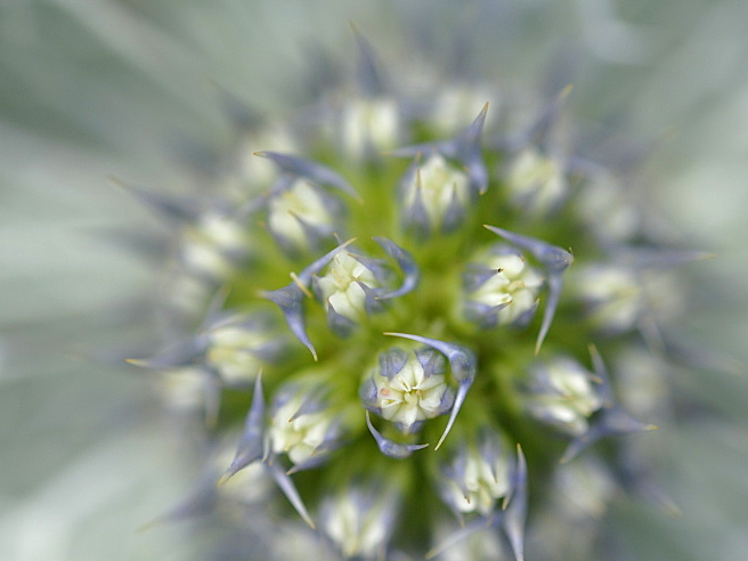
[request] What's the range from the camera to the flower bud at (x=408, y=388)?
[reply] Approximately 4.5 centimeters.
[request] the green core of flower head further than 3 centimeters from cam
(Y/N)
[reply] Y
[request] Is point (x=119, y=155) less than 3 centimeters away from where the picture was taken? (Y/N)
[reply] N
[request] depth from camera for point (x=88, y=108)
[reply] Roughly 6.2 centimeters.
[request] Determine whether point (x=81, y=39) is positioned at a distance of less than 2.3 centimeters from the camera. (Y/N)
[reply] N
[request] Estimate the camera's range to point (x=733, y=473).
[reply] Its depth is about 6.4 centimeters.
